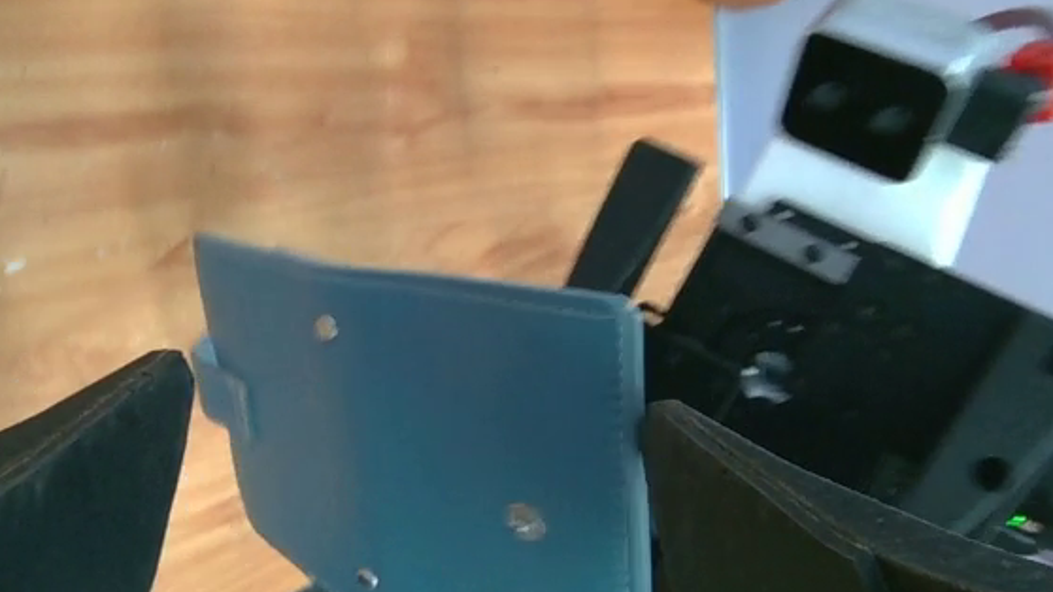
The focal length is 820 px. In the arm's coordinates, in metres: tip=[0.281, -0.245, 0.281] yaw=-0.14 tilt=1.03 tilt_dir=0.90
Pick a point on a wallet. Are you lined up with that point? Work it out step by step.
Wallet: pixel (427, 396)
Where the gripper would land if it went straight down: (12, 314)
Error right in the image ≈ 0.027 m
Error up in the image ≈ -0.004 m
Image right, in the arm's axes = (cos(yaw), sin(yaw)) = (cos(-0.14), sin(-0.14)) = (0.990, -0.140)
Image up, in the arm's axes = (-sin(yaw), cos(yaw)) = (0.140, 0.990)
Move = error right × image right + error up × image up = 0.027 × (0.990, -0.140) + (-0.004) × (0.140, 0.990) = (0.026, -0.008) m
Goal = tip + move = (0.281, -0.245) + (0.026, -0.008) = (0.307, -0.253) m
Length of the move = √(0.026² + (-0.008)²) = 0.027 m
Lined up (within 0.02 m)? 0.027 ≥ 0.02, so no
